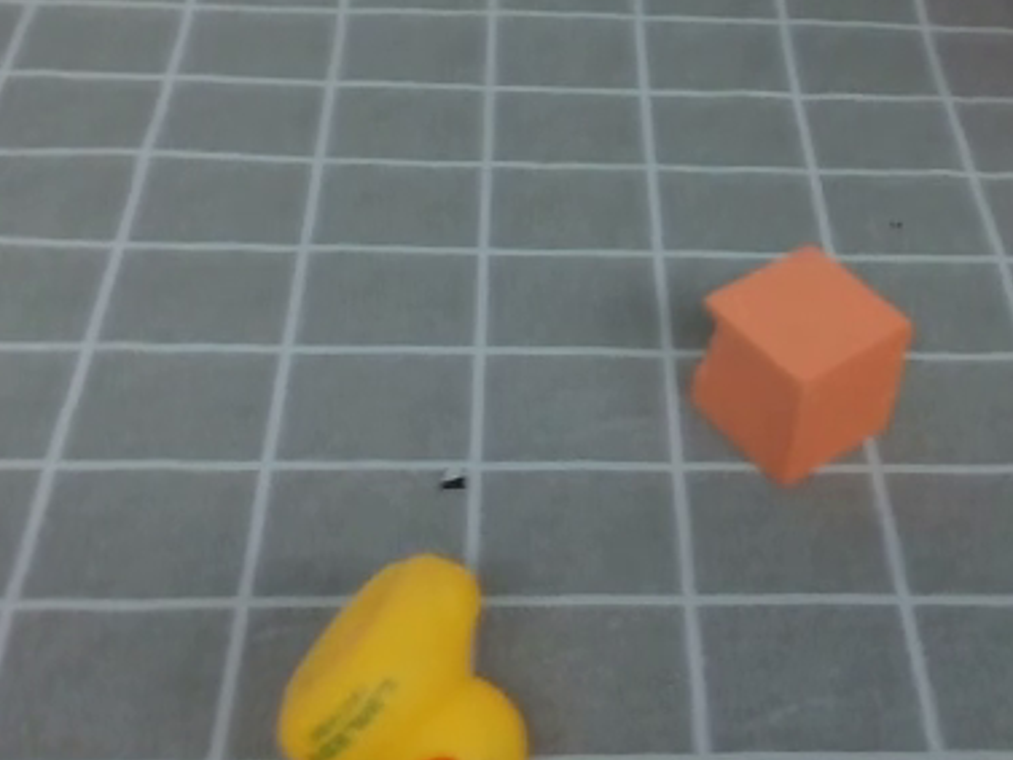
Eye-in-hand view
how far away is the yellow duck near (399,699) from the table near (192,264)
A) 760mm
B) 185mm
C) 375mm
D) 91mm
B
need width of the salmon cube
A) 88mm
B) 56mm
B
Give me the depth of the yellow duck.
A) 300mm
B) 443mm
A
